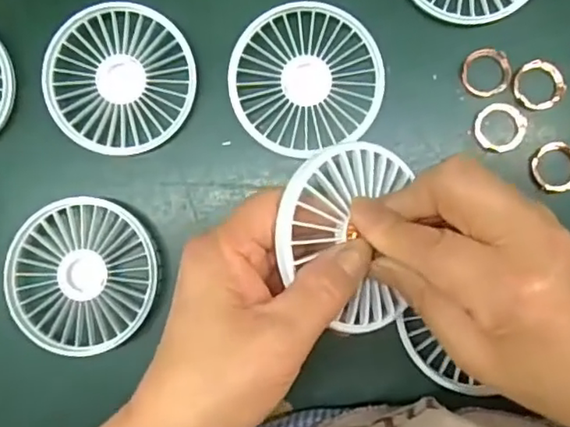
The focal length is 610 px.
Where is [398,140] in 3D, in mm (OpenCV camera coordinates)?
(67, -43, 356)

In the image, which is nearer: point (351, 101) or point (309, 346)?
point (309, 346)

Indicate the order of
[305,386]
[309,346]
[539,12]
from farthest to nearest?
[305,386] → [539,12] → [309,346]

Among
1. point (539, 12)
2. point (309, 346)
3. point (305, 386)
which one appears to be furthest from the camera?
point (305, 386)

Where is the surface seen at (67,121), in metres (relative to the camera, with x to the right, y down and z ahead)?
(-0.130, -0.056, 0.364)

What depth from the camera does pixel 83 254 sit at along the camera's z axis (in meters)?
0.368

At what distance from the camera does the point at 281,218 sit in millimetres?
271

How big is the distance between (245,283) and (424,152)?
151 mm

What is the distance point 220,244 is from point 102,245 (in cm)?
13.4

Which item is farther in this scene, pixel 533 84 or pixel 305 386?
pixel 305 386

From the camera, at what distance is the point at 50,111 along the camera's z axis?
35.9 centimetres

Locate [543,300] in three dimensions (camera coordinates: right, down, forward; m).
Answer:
(0.095, 0.031, 0.227)

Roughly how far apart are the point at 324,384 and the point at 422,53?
0.692 feet

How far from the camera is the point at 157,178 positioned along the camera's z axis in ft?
1.203

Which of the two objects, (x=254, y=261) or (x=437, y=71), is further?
(x=437, y=71)

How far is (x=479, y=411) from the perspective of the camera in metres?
0.323

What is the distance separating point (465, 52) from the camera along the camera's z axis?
0.346 meters

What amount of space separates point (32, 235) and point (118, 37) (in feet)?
0.419

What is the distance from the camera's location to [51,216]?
1.203 feet

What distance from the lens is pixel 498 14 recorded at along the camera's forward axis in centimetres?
34.1

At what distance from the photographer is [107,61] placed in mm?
356

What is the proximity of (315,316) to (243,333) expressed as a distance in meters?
0.030

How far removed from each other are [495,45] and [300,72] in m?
0.114
